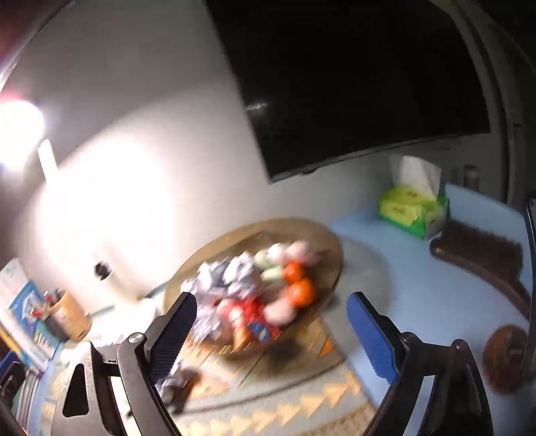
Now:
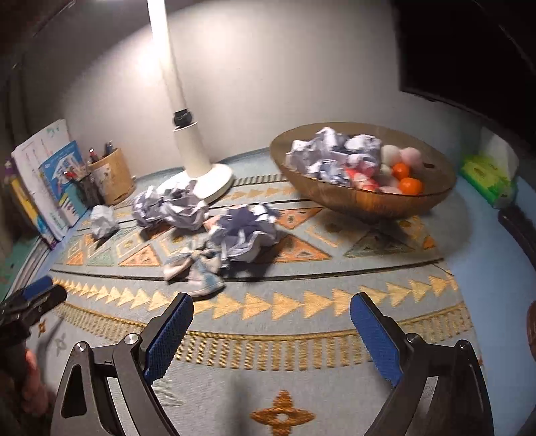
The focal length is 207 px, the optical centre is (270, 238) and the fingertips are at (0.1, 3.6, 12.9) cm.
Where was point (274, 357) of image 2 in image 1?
out of view
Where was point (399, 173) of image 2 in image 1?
[290, 277]
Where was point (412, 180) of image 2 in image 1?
[301, 284]
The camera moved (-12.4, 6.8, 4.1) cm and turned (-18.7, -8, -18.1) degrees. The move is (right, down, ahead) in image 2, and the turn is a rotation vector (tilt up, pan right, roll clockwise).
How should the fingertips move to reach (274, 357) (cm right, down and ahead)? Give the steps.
In image 1: out of view, so can't triangulate
Estimated depth ≈ 14.2 cm
Right of the camera ≈ 0.3 cm
Down from the camera ≈ 9.2 cm
Offset = (right, down, depth) - fingertips = (0.3, 9.2, 14.2) - (0.1, 3.6, 12.9) = (0.2, 5.6, 1.3) cm
Between the fingers? no
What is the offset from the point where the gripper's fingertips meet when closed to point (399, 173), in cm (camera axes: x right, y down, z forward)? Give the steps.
In image 1: (290, 277)
Lens distortion: too large to triangulate
Estimated depth ≈ 25.0 cm
Right of the camera ≈ 18.9 cm
Down from the camera ≈ -9.4 cm
Offset = (right, down, depth) - fingertips = (18.9, -9.4, 25.0) - (0.1, 3.6, 12.9) = (18.8, -13.0, 12.1) cm
Between the fingers? no
